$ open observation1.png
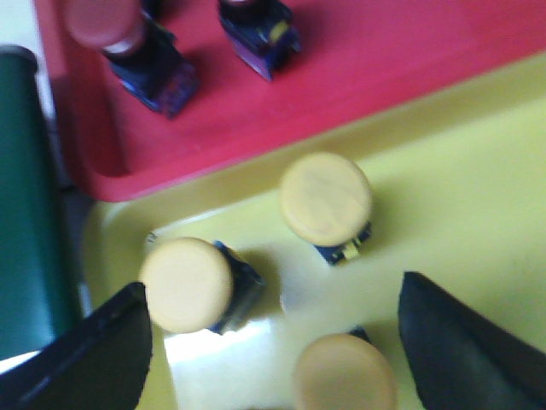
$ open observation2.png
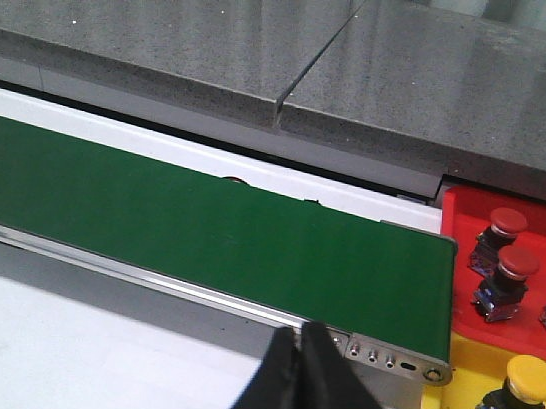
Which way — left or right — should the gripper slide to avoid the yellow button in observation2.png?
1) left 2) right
1
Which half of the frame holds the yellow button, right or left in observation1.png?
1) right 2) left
2
